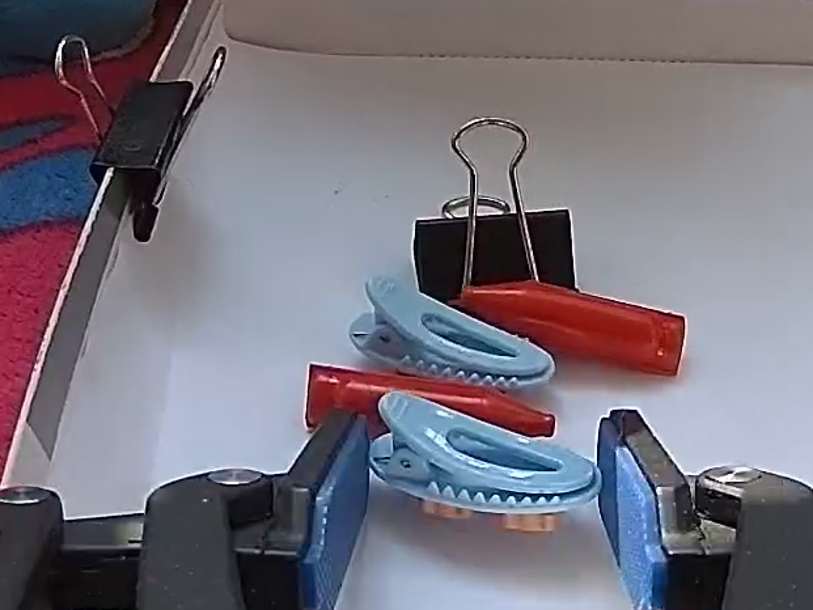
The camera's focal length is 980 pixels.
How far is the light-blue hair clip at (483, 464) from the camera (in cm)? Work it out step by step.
Real size ≈ 1.5 cm
Opposite edges: (466, 515), (496, 427)
Size in pixels = √((496 - 466)² + (515 - 427)²) = 93 px
Depth = focal length · real size / size in pixels = 980 · 1.5 / 93 = 15.8 cm
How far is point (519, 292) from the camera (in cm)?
19.4
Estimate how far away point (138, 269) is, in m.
0.194
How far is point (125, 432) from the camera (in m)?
0.166
